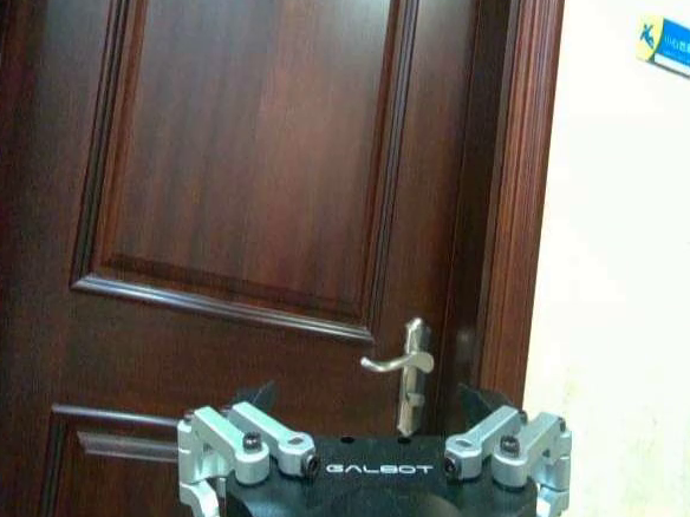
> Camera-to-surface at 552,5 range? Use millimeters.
Approximately 567 millimeters
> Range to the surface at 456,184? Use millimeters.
Approximately 651 millimeters
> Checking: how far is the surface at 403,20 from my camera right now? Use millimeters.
Approximately 635 millimeters
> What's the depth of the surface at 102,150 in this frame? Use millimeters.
Approximately 538 millimeters
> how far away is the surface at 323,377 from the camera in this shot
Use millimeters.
Approximately 597 millimeters
